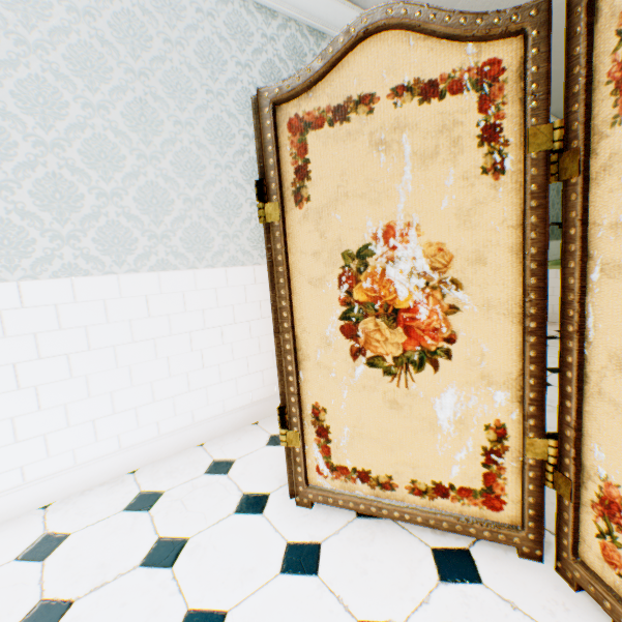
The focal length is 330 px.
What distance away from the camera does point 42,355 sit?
1.72 meters

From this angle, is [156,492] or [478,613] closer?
[478,613]

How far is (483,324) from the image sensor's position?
1183 mm

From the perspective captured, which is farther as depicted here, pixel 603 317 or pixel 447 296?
pixel 447 296

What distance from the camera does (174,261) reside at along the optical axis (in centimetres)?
207

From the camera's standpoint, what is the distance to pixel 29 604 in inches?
48.2

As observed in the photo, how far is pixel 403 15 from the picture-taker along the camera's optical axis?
3.61 feet

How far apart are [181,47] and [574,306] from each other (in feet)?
8.13

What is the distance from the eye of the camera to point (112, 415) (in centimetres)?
193

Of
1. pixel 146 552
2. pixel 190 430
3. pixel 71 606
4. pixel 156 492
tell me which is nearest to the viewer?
pixel 71 606

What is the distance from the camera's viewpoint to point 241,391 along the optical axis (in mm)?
2419

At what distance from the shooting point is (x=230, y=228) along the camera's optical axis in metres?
2.28

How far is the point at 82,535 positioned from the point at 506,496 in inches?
72.2

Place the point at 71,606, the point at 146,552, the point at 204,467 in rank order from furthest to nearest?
the point at 204,467, the point at 146,552, the point at 71,606

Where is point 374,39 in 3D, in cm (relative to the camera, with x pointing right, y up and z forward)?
(22, 96, 116)

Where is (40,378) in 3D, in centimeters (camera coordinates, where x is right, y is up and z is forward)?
(-140, -35, 172)

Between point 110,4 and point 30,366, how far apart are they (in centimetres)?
198

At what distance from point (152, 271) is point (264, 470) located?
1.34 metres

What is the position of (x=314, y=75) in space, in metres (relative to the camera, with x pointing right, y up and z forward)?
(0.01, 0.90, 1.24)

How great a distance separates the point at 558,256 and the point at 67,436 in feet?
25.2

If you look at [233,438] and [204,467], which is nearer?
[204,467]

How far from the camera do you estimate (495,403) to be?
3.98 ft

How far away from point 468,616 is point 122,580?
125 cm
